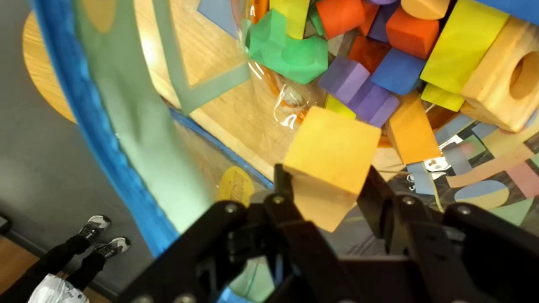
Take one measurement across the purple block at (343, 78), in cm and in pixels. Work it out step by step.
Actual span ≈ 3.8 cm
Edge pixels: (328, 66), (358, 89)
Apparent span = √((358 − 328)² + (89 − 66)²) = 38 px
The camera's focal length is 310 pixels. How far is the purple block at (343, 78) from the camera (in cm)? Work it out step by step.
Depth = focal length × actual span ÷ apparent span = 310 × 3.8 ÷ 38 = 31.0 cm
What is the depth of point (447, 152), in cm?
31.1
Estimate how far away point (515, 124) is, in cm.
26.1
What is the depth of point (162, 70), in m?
0.39
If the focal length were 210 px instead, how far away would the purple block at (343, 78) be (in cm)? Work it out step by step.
Depth = focal length × actual span ÷ apparent span = 210 × 3.8 ÷ 38 = 21.0 cm
